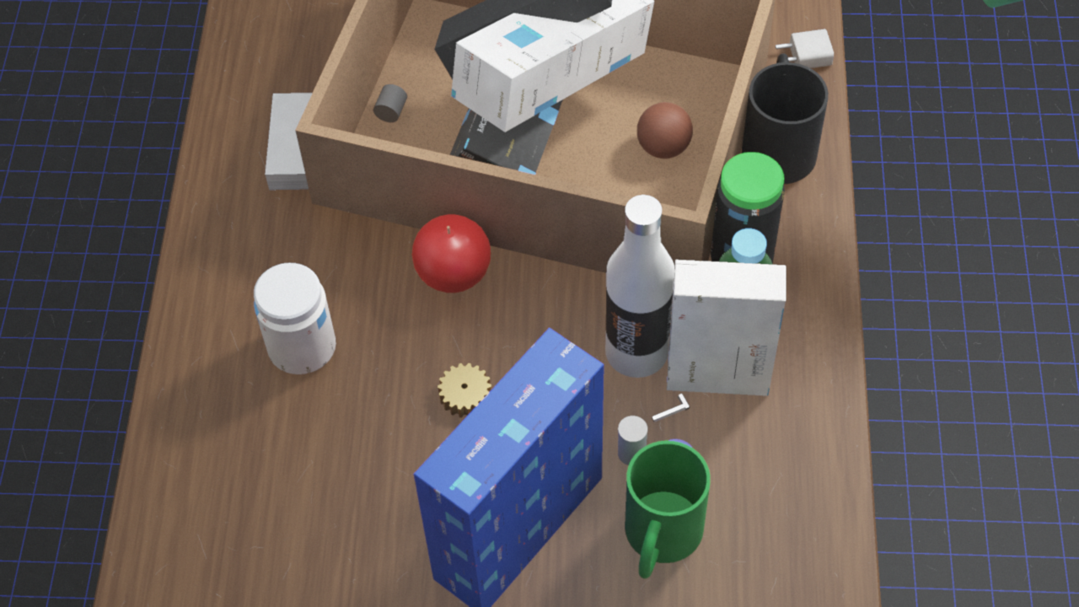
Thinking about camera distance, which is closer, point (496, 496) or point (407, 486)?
point (496, 496)

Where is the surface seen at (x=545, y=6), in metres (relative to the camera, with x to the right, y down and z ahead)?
(0.006, -0.285, 1.672)

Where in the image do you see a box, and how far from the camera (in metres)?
[513, 470], 1.369 metres

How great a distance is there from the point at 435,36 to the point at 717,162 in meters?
0.400

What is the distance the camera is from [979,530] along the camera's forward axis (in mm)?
2368

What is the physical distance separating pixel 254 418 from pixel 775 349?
1.594 feet

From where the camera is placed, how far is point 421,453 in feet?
5.254

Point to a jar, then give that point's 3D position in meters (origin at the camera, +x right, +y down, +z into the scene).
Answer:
[748,201], at (0.189, -0.092, 1.578)

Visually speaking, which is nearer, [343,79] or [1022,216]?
[343,79]

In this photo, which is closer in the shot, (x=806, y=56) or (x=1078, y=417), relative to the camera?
(x=806, y=56)

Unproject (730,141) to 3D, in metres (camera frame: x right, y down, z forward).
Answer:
(0.180, -0.153, 1.636)

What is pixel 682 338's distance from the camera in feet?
5.082

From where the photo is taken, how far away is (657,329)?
5.161 ft

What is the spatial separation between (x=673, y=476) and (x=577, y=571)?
0.119 meters

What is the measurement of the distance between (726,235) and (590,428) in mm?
269

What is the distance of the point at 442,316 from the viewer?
1.680m

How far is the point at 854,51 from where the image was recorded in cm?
282.3

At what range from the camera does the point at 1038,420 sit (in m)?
2.456

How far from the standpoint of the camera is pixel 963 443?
8.005 feet
